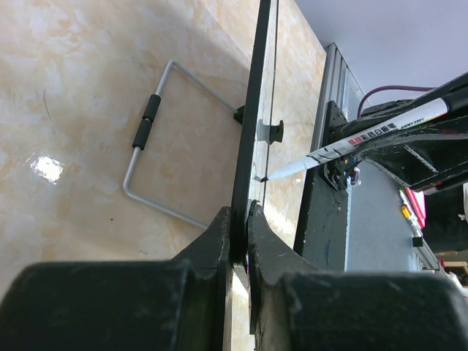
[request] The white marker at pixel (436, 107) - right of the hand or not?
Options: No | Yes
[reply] Yes
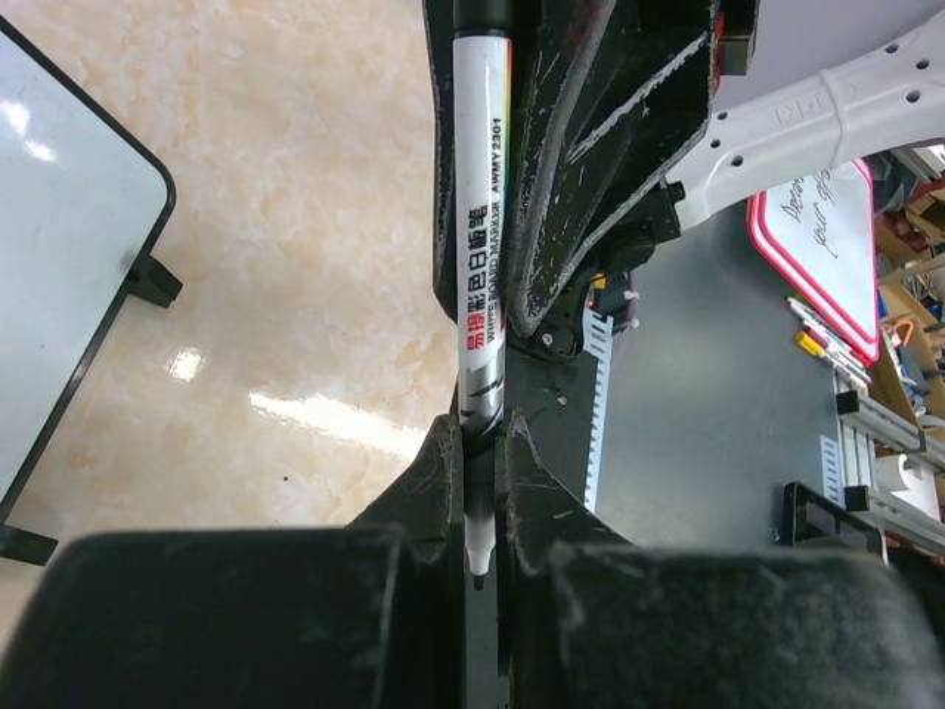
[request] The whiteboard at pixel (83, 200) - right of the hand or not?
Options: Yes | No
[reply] No
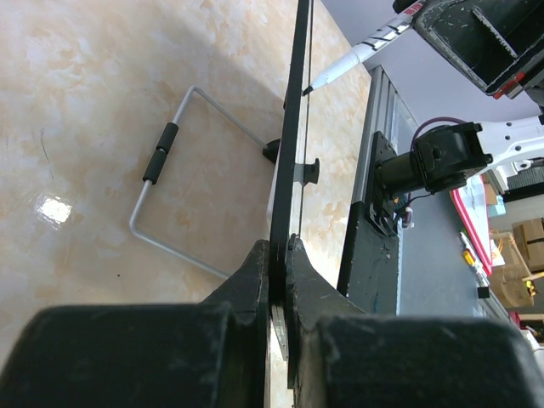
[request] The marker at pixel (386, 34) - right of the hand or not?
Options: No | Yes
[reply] Yes
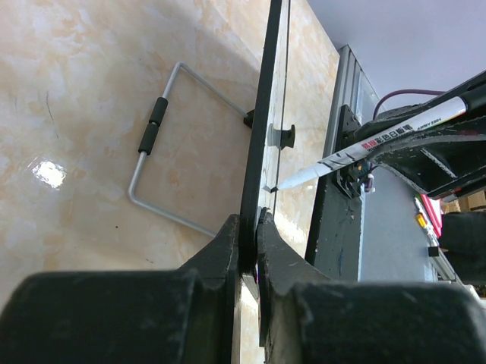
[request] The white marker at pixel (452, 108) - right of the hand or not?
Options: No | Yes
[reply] Yes
